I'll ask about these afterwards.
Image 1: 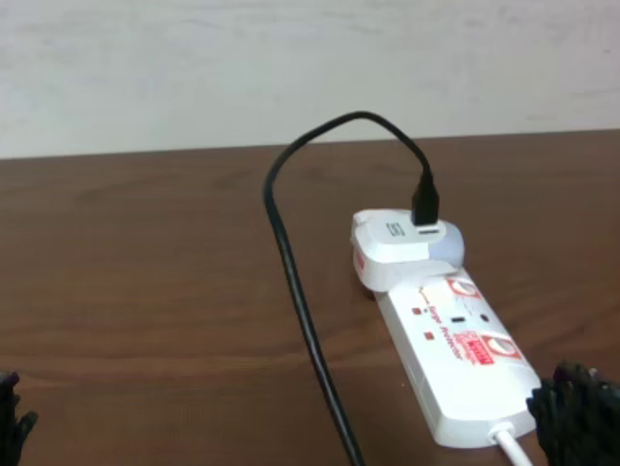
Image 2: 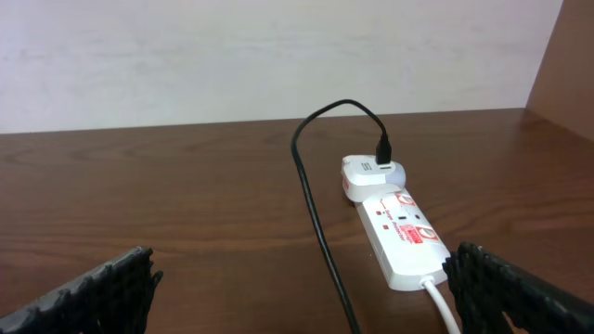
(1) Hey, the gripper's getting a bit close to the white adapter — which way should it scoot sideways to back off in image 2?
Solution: left
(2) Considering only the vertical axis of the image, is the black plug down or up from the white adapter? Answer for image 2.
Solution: up
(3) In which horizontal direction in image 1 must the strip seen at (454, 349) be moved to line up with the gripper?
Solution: left
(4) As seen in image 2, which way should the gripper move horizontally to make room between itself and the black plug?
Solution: left
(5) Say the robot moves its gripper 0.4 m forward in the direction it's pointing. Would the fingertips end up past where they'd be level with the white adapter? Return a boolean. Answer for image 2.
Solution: True
